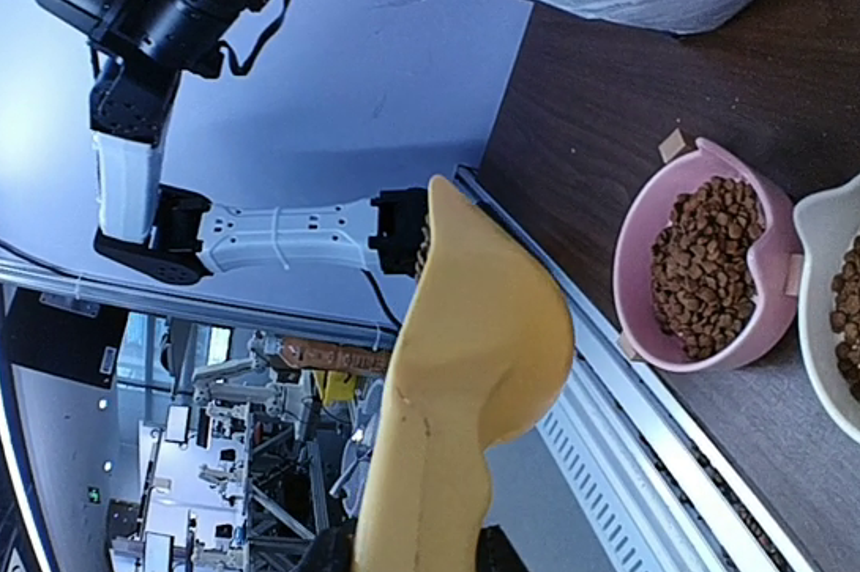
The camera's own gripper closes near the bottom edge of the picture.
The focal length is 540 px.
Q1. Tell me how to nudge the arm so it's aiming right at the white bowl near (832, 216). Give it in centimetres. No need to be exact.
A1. Shift it 19cm to the right and 3cm up.

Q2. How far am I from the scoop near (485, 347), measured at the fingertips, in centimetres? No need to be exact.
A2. Distance is 5cm.

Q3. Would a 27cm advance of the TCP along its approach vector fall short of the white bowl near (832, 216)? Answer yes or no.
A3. no

